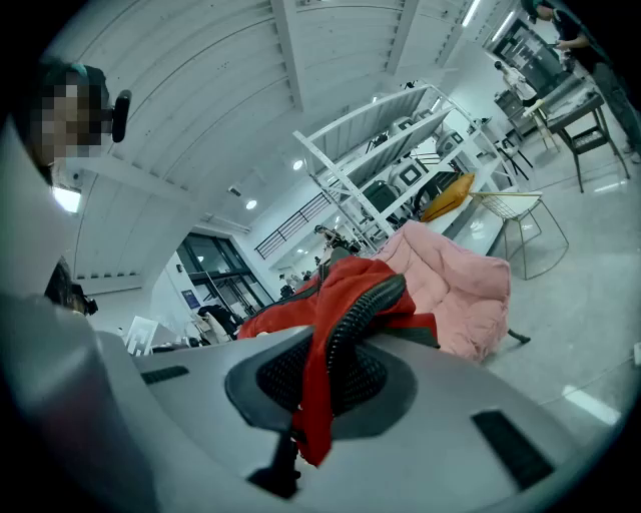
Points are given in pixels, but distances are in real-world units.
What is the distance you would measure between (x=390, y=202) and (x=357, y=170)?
38.1cm

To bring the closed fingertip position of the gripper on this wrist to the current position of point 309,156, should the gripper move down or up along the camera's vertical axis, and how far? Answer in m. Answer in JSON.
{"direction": "up", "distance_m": 0.942}

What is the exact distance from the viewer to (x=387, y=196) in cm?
114.3

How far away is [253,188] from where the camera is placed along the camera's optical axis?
529.1 centimetres

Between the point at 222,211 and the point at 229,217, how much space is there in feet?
1.859

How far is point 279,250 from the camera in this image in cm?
666.0

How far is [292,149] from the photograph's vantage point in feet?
15.581

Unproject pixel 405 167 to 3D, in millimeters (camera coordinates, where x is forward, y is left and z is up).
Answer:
(1172, -736, 784)

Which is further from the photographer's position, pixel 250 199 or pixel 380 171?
pixel 250 199

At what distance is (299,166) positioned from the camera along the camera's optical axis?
5.845 metres

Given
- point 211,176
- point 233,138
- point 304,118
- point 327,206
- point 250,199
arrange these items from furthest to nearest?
1. point 327,206
2. point 250,199
3. point 304,118
4. point 211,176
5. point 233,138

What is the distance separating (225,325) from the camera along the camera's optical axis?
2.564m

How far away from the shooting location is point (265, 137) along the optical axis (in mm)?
1652

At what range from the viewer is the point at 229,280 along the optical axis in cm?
472.9

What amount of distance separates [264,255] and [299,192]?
3333 mm

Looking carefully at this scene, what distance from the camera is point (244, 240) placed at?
6680mm

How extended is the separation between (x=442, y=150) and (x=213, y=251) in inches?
270.21

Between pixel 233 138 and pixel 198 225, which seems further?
pixel 198 225

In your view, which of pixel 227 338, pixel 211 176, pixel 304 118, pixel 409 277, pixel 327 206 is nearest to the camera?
pixel 409 277

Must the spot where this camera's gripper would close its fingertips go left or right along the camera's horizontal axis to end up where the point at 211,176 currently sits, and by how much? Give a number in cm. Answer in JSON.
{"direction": "left", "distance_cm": 143.3}

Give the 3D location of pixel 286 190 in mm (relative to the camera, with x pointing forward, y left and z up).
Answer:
(6657, 1744, 2949)

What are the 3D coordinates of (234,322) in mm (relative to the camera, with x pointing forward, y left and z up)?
(2872, 1962, -1501)

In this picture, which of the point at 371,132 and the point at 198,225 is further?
the point at 198,225

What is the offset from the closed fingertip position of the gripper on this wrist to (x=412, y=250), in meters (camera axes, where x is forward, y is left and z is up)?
(0.802, -0.583, 0.072)

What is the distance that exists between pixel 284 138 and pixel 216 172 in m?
1.073

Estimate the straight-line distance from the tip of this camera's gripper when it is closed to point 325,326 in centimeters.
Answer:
2.4

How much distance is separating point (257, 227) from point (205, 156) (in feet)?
18.821
